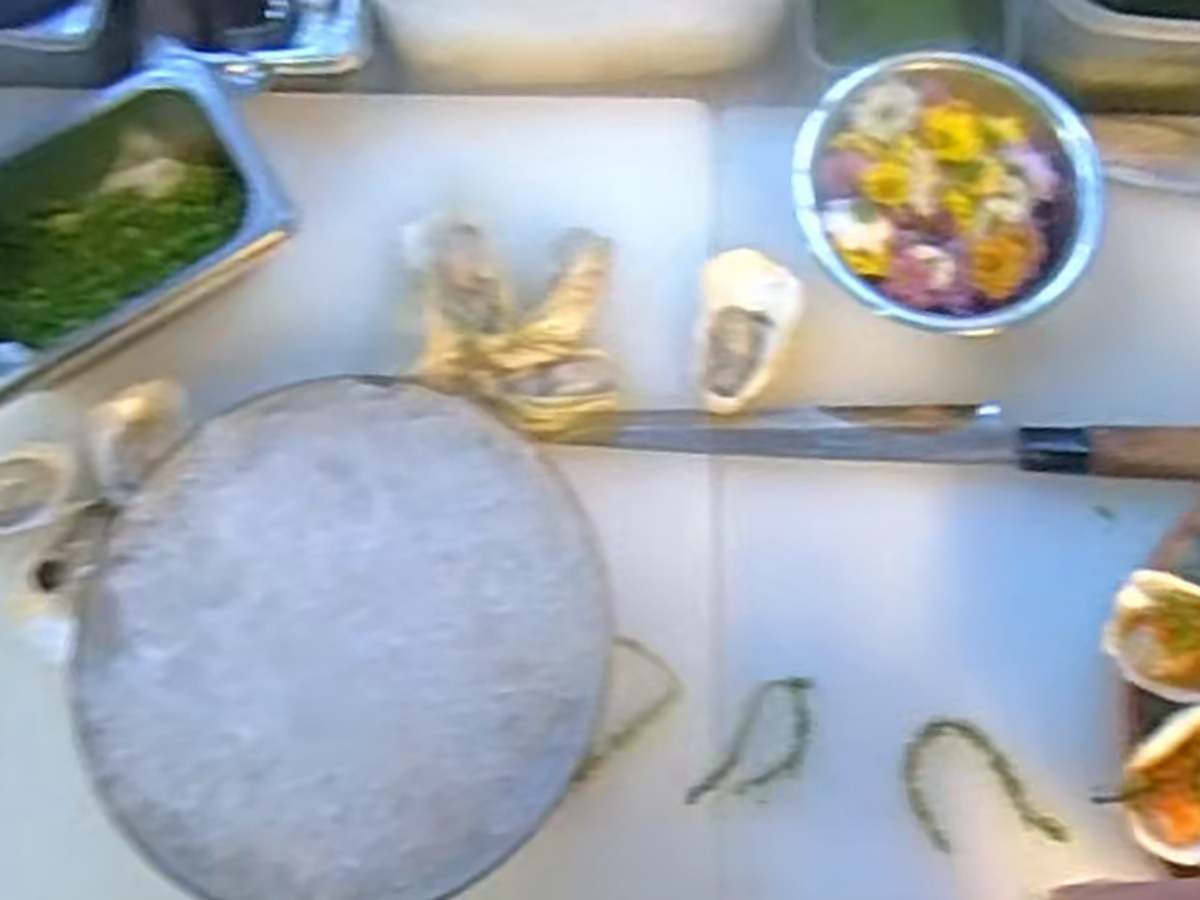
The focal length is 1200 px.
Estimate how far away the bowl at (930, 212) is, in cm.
56.7
